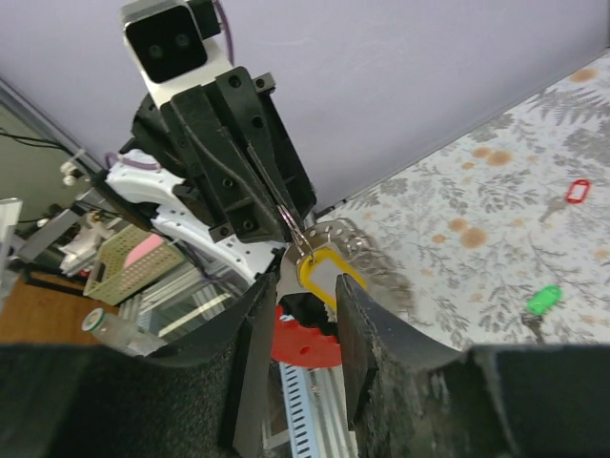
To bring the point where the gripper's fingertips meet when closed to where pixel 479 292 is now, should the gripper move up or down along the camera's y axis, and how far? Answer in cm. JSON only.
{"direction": "down", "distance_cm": 6.5}

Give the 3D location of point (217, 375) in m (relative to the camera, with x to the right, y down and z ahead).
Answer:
(-0.013, 0.020, 0.052)

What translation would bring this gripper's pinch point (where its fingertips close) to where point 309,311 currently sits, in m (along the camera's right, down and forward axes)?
(0.002, 0.107, 0.452)

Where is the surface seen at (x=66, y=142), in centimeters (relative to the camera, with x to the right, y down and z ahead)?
(-44.3, -16.6, 67.5)

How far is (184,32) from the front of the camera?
0.226 m

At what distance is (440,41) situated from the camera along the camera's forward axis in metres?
0.701

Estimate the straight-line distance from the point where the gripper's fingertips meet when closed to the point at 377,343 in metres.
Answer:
0.071

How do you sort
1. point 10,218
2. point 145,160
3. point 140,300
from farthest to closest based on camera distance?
point 140,300, point 10,218, point 145,160

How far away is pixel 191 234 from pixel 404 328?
1.629 feet

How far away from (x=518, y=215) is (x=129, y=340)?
72.9cm

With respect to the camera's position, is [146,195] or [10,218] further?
[10,218]

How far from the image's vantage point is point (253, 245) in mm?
557

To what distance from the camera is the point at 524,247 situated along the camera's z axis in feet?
1.759

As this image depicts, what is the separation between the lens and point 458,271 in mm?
565

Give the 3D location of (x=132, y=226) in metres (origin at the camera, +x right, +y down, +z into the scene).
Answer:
(-0.544, -0.021, 1.152)

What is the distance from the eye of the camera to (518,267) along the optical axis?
1.710 ft

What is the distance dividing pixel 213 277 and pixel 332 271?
2.509ft

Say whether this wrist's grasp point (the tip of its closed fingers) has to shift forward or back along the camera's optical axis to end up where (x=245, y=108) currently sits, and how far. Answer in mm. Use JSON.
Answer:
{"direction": "forward", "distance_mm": 74}

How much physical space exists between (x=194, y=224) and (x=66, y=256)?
3.491ft

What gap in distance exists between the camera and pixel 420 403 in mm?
47

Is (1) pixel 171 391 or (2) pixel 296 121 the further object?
(2) pixel 296 121

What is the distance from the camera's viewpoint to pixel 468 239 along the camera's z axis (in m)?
0.592

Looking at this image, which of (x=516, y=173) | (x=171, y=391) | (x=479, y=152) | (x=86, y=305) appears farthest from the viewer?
(x=86, y=305)

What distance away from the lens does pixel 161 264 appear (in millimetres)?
985

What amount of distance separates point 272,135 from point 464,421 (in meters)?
0.228

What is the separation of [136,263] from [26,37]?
553 millimetres

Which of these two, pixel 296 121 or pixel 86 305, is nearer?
pixel 296 121
